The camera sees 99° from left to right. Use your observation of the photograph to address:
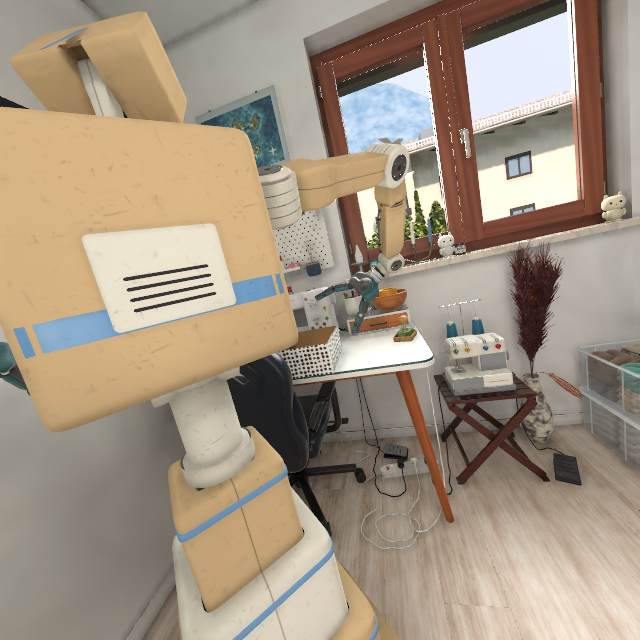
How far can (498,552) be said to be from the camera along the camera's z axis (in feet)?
3.21

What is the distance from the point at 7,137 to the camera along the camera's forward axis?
0.899 ft

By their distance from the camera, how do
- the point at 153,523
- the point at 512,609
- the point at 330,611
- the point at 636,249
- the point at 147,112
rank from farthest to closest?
the point at 636,249 → the point at 153,523 → the point at 512,609 → the point at 330,611 → the point at 147,112

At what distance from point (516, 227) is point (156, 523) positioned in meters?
2.20

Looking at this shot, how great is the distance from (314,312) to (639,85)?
5.642ft

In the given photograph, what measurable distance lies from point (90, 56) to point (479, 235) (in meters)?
1.64

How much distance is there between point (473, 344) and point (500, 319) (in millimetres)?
384

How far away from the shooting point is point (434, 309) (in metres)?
1.52

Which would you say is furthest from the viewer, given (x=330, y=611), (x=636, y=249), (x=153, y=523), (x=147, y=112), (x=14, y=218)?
(x=636, y=249)

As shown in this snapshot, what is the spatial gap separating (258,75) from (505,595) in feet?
7.97

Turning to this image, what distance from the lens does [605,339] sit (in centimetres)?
138.6

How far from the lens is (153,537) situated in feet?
3.54

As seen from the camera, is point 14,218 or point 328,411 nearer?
point 14,218

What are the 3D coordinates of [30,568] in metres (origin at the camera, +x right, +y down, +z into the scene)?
(-0.785, 0.674, 0.733)

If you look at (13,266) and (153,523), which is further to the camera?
(153,523)

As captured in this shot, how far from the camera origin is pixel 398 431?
1706 millimetres

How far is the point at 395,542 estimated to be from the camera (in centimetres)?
109.2

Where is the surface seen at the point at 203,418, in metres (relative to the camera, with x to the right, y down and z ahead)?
(-0.191, 0.161, 0.443)

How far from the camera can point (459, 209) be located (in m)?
1.48

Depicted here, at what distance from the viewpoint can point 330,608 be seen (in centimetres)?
49.2

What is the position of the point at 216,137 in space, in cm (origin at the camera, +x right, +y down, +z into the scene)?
(-14.6, -25.7, 38.1)

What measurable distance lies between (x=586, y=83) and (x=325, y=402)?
1900 mm

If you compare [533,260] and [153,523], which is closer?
[153,523]
